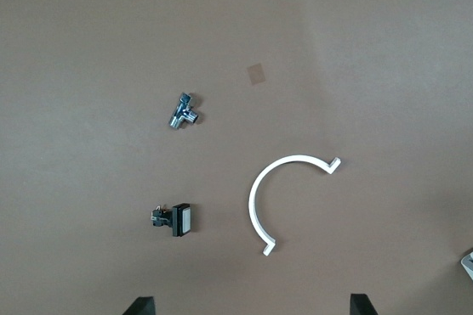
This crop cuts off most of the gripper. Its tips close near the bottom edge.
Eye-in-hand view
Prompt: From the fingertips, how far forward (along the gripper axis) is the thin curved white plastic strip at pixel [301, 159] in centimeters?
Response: 37.4 centimetres

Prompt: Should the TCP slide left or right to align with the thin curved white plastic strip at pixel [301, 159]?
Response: right

